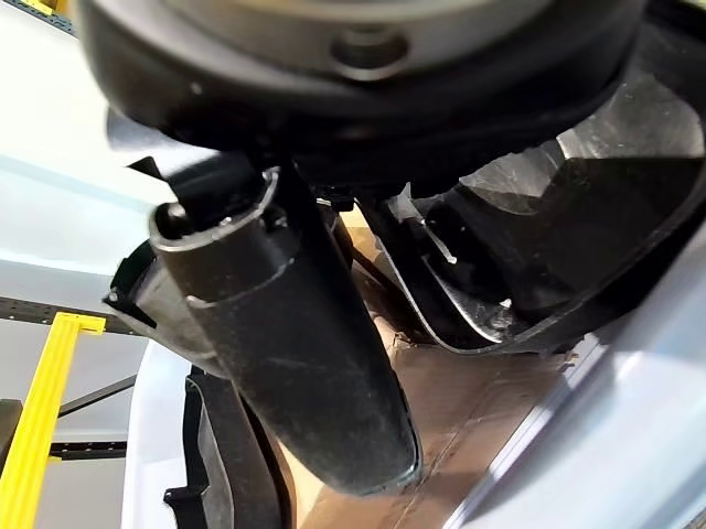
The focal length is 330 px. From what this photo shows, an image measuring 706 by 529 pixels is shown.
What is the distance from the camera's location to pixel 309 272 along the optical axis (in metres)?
0.065

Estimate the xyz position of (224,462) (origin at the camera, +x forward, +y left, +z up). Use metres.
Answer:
(0.252, 0.096, -0.141)

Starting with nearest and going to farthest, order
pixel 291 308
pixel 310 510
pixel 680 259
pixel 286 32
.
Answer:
pixel 286 32, pixel 291 308, pixel 680 259, pixel 310 510

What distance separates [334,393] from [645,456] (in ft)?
0.495

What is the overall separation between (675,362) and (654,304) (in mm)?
23

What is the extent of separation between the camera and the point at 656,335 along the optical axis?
12.9cm

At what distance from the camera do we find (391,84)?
5.0cm

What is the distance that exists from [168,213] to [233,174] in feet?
0.051

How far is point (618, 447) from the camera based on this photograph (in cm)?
14.6

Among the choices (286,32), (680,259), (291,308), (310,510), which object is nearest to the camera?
(286,32)

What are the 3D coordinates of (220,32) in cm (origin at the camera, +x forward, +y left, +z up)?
(4.5, 1.8, 3.2)

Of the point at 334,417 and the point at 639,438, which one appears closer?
the point at 334,417

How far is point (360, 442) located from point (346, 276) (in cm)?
4.3

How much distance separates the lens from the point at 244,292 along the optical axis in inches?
2.44

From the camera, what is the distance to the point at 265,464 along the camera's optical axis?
0.813 feet

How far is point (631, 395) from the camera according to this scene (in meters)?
0.139

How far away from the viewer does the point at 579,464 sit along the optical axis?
0.157m

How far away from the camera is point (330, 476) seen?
0.087 metres

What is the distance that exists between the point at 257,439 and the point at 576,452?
213 mm

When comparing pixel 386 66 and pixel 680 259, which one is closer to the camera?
pixel 386 66

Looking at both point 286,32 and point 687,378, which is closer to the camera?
point 286,32

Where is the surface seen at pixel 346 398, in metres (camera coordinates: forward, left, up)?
(0.077, 0.001, -0.029)

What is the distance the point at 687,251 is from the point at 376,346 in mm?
121
